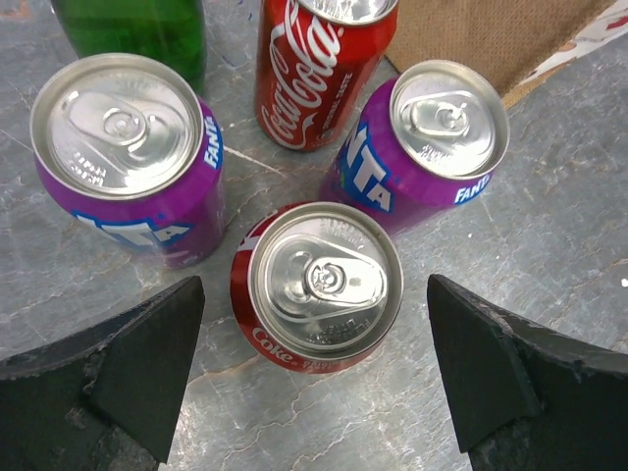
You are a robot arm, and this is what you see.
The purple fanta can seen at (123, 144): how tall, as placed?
113 mm
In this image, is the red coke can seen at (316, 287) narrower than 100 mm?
Yes
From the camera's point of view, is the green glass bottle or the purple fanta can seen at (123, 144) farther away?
The green glass bottle
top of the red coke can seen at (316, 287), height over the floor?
110 mm
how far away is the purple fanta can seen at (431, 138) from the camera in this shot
153 mm
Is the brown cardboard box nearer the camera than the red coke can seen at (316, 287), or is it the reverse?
The red coke can
